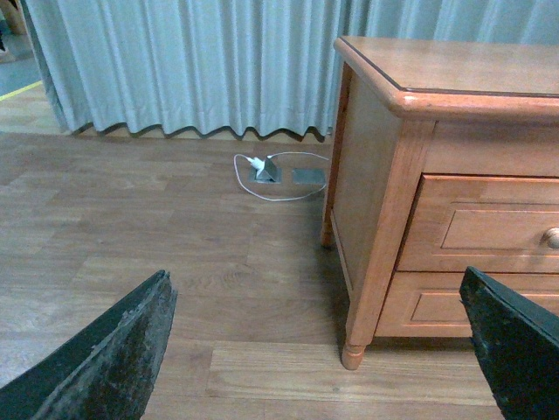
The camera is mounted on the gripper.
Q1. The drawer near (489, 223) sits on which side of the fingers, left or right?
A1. right

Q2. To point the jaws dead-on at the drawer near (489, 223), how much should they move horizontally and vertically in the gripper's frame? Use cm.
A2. right 25.8, then down 16.3

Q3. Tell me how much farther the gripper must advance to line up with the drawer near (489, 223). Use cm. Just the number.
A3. 29.7

